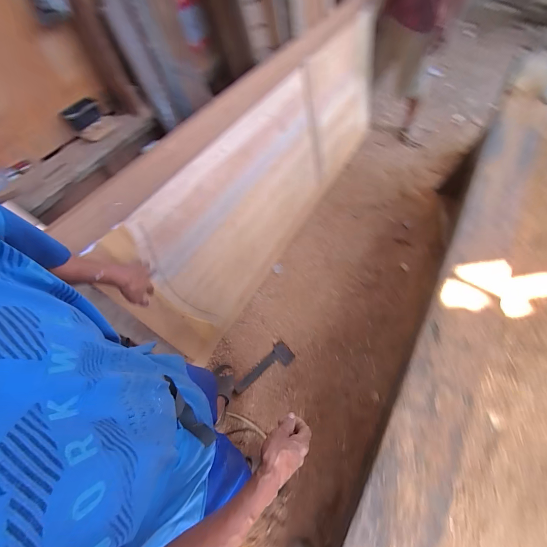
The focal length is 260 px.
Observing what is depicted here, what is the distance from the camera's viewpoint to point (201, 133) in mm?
915

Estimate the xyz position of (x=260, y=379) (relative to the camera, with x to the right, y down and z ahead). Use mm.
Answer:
(-65, 514, 1279)

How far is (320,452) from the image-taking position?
1144 mm

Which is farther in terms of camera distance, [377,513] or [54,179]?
[54,179]

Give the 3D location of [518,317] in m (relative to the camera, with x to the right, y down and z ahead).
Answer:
(0.848, 0.151, 0.909)

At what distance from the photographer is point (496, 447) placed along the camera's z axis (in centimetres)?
74.1

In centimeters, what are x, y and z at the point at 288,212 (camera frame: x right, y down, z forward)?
(8.9, -36.5, 155.8)

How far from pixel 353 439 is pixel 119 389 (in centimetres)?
115.6

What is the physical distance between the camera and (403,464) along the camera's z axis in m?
0.63

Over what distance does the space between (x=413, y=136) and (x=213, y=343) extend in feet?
6.76

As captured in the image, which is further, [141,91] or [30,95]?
[141,91]

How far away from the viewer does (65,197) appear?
1051 mm

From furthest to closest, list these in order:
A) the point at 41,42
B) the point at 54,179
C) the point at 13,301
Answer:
the point at 54,179 → the point at 41,42 → the point at 13,301

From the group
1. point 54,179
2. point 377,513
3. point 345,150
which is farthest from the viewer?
point 345,150

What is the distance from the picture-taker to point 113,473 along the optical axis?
0.754 feet

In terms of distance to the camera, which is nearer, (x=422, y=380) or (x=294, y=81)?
(x=422, y=380)

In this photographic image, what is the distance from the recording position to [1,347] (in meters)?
0.19

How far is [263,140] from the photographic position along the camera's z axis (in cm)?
116.7

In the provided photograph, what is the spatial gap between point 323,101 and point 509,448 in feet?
5.24

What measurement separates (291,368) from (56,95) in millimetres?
1476

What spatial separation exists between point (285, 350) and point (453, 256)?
0.85 m

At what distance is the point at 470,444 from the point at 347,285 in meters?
0.87

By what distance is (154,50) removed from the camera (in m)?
1.08
